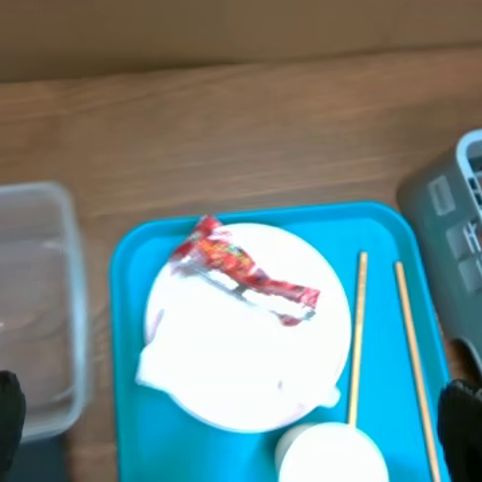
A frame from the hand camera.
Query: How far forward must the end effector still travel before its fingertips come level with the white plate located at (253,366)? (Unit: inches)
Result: 9.5 inches
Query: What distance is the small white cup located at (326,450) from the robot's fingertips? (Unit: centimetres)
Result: 25.1 centimetres
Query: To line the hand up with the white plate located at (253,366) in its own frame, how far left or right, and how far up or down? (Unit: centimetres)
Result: 1.9 centimetres right / 20.7 centimetres down
